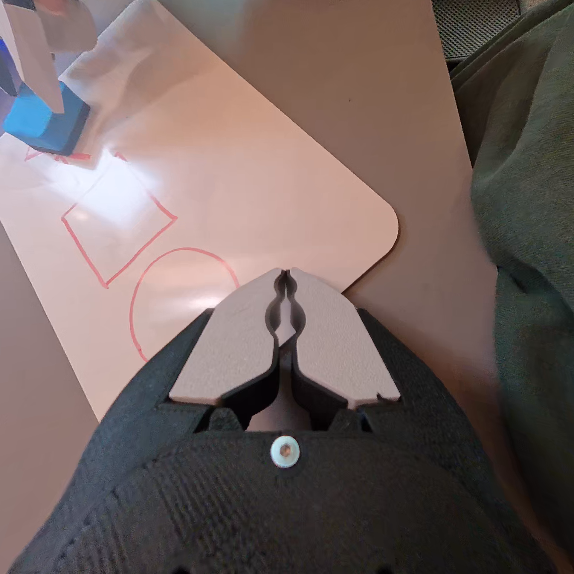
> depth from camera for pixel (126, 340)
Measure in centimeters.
about 16.8 cm
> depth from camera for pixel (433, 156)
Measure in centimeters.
about 14.3 cm
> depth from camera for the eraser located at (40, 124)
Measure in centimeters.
about 18.8 cm
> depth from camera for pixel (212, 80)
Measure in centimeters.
about 18.7 cm
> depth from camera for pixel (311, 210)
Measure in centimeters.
about 15.3 cm
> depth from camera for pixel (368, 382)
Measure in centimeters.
about 6.8 cm
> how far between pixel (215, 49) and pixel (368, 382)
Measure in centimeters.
about 26.0 cm
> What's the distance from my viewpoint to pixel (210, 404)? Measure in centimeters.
about 6.3 cm
